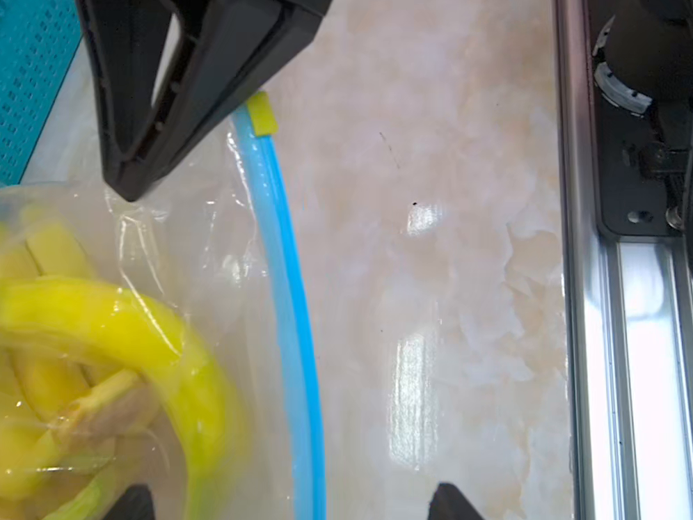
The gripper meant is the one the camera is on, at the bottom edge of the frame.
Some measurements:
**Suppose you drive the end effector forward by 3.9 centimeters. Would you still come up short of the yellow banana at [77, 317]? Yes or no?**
Yes

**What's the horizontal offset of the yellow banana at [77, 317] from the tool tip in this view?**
My estimate is 8 centimeters to the left.

